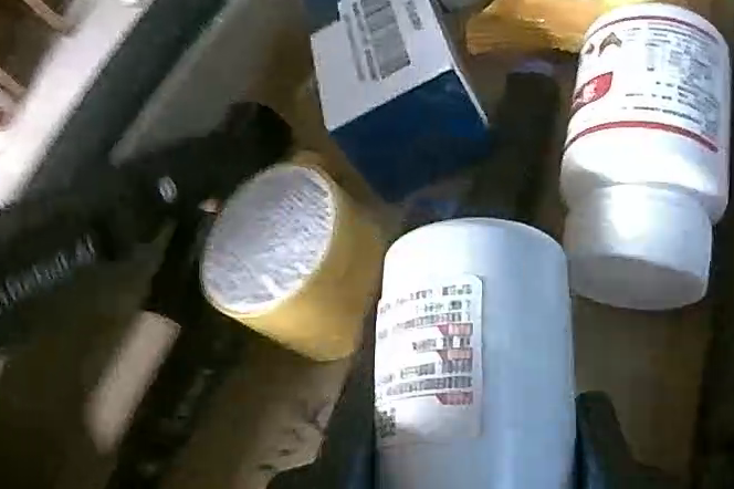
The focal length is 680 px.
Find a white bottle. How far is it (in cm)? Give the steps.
Position in the image: (478, 434)
Edges: (379, 465), (572, 460)
Apparent size = √((572 − 379)² + (465 − 460)²) = 193 px
Real size ≈ 3.0 cm
Depth = focal length × real size / apparent size = 680 × 3.0 / 193 = 10.6 cm
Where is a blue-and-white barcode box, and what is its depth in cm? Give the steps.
Position in the image: (404, 114)
Edges: (320, 97), (449, 37)
Apparent size = √((449 − 320)² + (97 − 37)²) = 142 px
Real size ≈ 3.4 cm
Depth = focal length × real size / apparent size = 680 × 3.4 / 142 = 16.3 cm
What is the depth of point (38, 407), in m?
0.180
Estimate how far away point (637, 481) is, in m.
0.092
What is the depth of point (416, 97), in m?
0.153
